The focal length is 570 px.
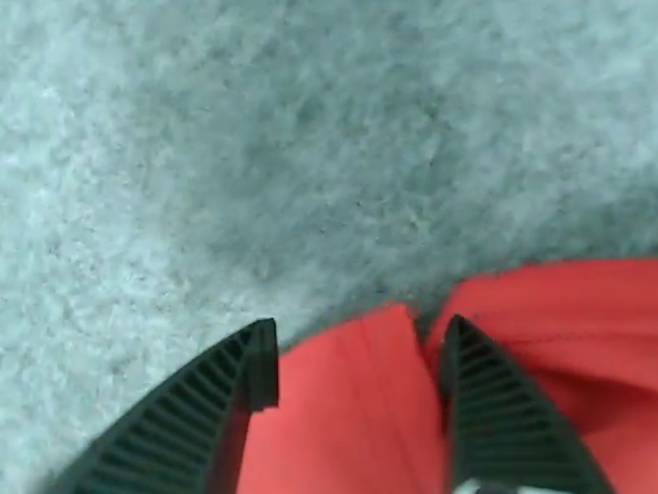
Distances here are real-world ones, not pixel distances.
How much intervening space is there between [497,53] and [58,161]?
4.13 inches

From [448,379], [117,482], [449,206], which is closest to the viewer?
[117,482]

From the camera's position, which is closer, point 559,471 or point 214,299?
point 559,471

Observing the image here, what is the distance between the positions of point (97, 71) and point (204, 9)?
29 mm

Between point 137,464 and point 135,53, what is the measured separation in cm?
9.0

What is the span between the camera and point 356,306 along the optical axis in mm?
139

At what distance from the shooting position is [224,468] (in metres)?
0.095

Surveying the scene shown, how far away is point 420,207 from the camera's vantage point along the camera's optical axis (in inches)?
5.26

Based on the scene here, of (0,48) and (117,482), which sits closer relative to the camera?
(117,482)

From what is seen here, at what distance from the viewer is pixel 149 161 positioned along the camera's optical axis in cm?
13.4

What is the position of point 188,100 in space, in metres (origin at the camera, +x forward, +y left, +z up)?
(0.131, 0.033, 0.034)

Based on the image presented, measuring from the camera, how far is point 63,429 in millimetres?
149

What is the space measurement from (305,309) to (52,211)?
0.218ft

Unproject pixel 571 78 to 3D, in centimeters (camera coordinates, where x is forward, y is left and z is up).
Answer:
(12.7, -5.3, 3.7)

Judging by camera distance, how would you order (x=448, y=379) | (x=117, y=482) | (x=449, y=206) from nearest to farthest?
(x=117, y=482)
(x=448, y=379)
(x=449, y=206)

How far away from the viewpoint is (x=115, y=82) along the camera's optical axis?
131mm

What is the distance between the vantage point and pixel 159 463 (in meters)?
0.087

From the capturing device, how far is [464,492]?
78 mm

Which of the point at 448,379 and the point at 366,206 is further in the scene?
the point at 366,206

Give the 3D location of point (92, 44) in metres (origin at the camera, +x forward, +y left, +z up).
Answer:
(0.129, 0.054, 0.047)

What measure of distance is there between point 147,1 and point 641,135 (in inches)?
4.49

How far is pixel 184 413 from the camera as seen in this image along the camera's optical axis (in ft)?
0.322

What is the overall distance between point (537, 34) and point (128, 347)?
12.1cm
